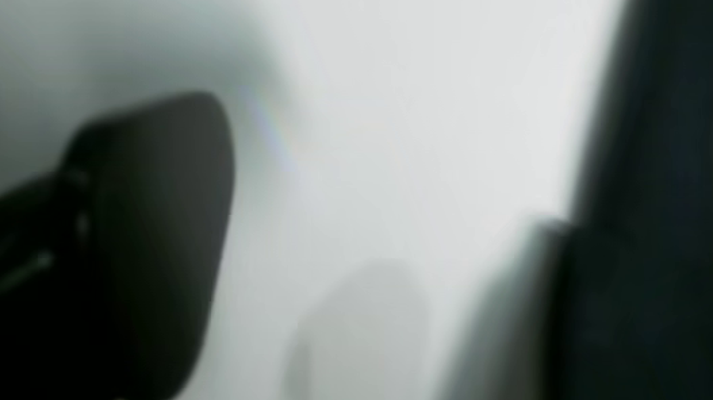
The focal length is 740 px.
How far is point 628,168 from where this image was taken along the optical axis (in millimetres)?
220

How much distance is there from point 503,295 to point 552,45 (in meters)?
0.08

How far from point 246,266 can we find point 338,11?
85 millimetres

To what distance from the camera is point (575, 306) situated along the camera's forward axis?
214 mm

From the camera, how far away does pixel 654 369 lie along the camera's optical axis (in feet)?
0.68

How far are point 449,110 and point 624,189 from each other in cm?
6.0

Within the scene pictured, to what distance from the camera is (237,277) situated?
227 millimetres

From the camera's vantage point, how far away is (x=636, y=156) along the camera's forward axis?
0.722 ft

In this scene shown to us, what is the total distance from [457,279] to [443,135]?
0.04m

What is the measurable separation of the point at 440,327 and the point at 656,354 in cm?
6.4

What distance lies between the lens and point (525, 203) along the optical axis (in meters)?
0.22

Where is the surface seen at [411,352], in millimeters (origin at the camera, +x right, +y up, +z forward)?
(17, -44, 219)

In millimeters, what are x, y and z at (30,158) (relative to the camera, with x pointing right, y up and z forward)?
(-93, 13, 235)

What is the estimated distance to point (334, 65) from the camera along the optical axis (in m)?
0.23

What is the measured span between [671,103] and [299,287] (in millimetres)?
129

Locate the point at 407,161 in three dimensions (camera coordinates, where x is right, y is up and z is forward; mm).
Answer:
(17, 12, 228)

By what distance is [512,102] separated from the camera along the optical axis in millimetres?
228

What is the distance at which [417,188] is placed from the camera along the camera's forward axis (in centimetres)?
22.7
